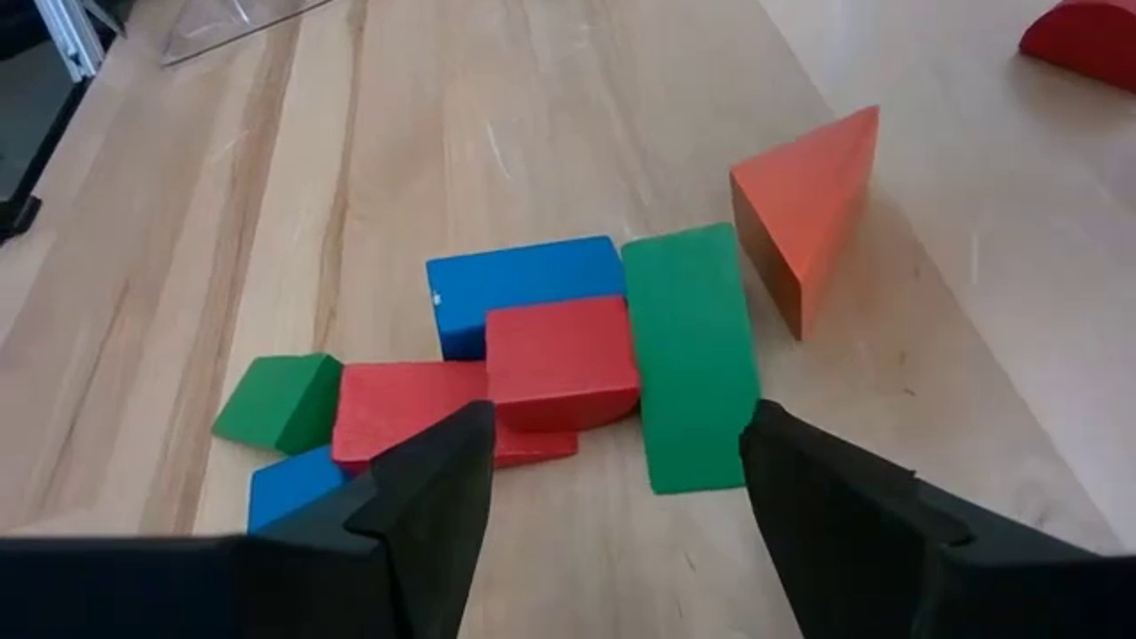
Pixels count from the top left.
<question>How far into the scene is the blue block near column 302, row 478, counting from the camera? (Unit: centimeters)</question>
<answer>Around 15.5 cm.</answer>
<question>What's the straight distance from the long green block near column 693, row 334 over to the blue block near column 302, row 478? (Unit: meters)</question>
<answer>Close to 0.111 m.</answer>
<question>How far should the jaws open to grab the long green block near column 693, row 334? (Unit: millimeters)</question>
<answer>The long green block near column 693, row 334: about 28 mm.</answer>
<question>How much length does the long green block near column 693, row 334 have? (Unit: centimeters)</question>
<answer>6.5 cm, roughly.</answer>
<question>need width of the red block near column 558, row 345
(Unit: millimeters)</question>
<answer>About 37 mm, judging by the image.</answer>
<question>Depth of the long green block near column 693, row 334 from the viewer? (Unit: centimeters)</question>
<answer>The camera is 14.6 cm from the long green block near column 693, row 334.</answer>
